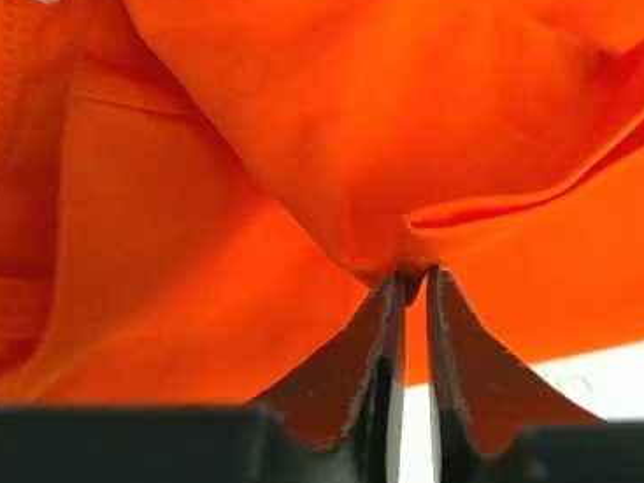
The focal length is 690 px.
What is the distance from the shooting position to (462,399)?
7.7cm

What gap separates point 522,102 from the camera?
23.4 centimetres

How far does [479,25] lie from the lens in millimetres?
223

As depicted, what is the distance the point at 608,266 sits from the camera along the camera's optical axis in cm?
27.1

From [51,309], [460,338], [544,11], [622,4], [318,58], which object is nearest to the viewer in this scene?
[460,338]

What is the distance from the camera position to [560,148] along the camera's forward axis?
0.766 ft

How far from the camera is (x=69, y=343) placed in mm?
171

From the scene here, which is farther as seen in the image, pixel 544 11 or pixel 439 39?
pixel 544 11

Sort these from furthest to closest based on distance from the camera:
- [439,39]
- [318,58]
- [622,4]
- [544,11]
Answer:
[622,4] → [544,11] → [439,39] → [318,58]

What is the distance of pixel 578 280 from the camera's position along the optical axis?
0.862 feet

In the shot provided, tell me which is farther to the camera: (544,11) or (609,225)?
(609,225)

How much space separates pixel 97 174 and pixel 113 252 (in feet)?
0.06

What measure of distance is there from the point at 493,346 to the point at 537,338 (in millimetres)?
162

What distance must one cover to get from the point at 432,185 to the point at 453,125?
0.02 m

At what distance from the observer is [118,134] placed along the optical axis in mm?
177

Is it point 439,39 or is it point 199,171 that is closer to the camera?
point 199,171

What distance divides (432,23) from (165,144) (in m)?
0.09

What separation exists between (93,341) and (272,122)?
71 millimetres

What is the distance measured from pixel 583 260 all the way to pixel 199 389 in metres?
0.16

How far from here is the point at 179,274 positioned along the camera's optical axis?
187 mm

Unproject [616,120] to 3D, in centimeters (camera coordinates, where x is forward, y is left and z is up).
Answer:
(22.3, -10.1, 4.2)

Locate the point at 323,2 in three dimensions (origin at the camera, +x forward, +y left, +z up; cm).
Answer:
(19.6, -0.1, 6.9)

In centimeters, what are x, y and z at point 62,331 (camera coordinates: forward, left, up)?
(17.0, 5.9, -2.0)
